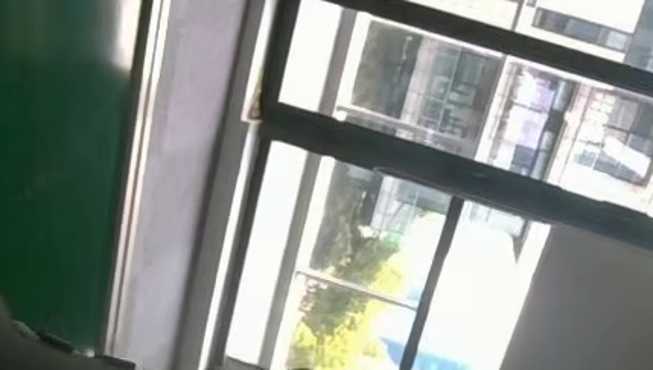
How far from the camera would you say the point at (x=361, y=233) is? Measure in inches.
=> Roughly 117.9 inches.
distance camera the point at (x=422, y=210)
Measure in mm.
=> I'd estimate 2900 millimeters.
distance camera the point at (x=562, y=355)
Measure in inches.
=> I'd say 104.2 inches.
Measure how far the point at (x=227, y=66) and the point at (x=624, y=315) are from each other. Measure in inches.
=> They're about 74.4 inches apart.
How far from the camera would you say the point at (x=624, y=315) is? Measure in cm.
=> Looks like 257.1 centimeters.
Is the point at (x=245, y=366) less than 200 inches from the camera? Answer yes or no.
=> yes
